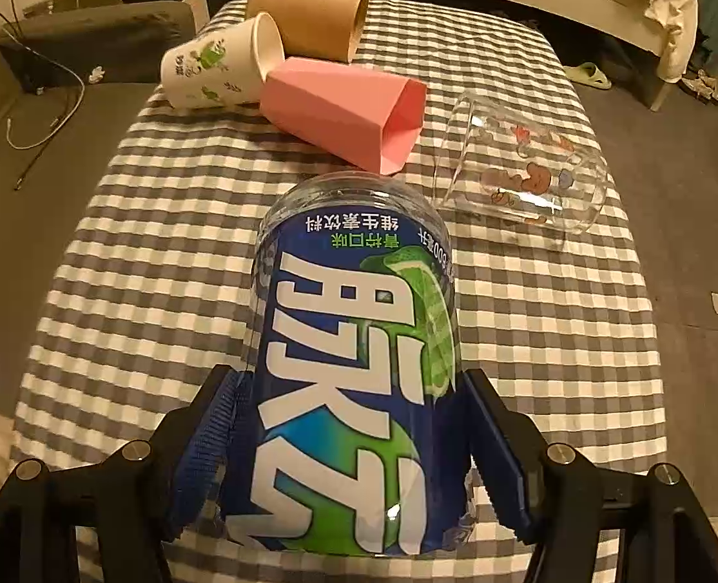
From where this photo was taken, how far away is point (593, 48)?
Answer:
122.7 cm
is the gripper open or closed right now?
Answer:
closed around a bottle
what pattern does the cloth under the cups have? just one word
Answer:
checkered
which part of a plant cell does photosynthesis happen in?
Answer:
the chloroplasts
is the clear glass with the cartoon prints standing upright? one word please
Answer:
no
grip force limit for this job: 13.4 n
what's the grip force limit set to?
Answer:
the grip force limit is 13.4 n.
